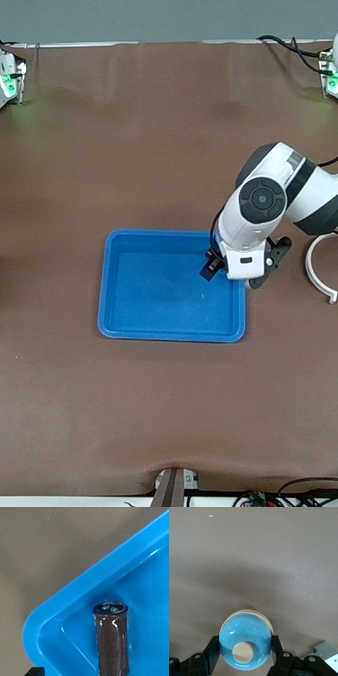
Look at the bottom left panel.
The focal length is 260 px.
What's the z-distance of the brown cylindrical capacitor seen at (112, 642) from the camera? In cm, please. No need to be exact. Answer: about 21 centimetres
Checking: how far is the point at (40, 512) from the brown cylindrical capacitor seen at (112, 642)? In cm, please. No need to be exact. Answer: about 12 centimetres
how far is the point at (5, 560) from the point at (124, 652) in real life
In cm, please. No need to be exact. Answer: about 13 centimetres
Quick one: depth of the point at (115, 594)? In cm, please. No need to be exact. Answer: about 22 centimetres
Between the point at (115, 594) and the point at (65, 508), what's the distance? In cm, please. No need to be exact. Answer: about 8 centimetres
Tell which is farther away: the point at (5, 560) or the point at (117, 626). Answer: the point at (5, 560)
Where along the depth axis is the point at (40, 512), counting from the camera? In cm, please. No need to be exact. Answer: about 22 centimetres
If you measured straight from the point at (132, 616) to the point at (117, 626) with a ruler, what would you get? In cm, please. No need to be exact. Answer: about 3 centimetres
